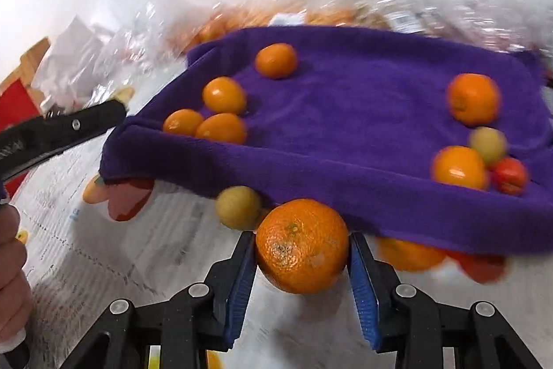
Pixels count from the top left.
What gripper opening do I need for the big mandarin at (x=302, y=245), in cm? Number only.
3.7
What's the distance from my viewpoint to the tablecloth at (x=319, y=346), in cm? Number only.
10.7
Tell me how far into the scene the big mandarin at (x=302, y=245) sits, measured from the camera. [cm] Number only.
9.9
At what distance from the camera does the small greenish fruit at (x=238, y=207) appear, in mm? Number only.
144
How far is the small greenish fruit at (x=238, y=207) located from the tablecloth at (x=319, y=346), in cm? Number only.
8.4
